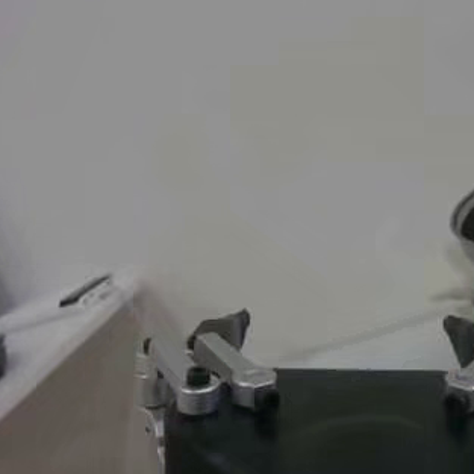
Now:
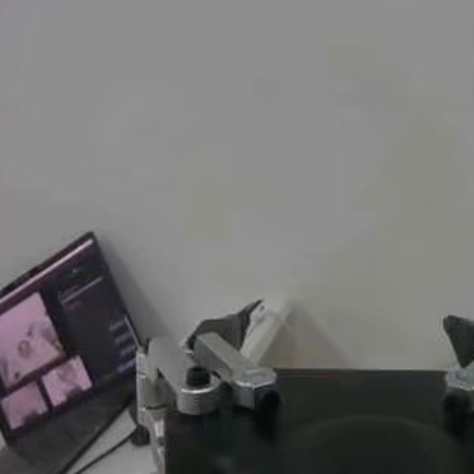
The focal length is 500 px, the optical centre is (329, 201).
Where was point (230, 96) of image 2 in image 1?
[110, 66]
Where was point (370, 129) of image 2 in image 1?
[243, 127]
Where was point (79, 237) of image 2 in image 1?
out of view
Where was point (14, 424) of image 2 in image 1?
out of view
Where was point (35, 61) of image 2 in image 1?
out of view
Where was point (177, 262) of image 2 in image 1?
[28, 224]
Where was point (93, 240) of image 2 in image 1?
out of view
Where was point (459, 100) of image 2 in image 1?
[330, 117]
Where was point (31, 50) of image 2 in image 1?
out of view
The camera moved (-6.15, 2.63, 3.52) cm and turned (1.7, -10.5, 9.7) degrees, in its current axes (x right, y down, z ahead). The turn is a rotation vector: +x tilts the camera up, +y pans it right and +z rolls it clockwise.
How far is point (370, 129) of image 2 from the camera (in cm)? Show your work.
In image 1: (243, 127)
Lens distortion: small
Without the rotation = (243, 127) rotated by (-1.7, 10.5, -9.7) degrees = (325, 151)
Disparity in x = 325 - 370 = -45 px
Pixels from centre = 325 - 329 = -4 px
Depth = (focal length * move right - pixels from centre * move ahead) / disparity = (500 * (-6.15) - (-4) * 3.52) / (-45) = (-3075 - (-14.08)) / (-45) = -3060.92 / (-45) = 68.0 cm
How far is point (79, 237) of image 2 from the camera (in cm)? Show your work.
In image 1: out of view, so can't triangulate
Depth by eye ≈ 83.8 cm
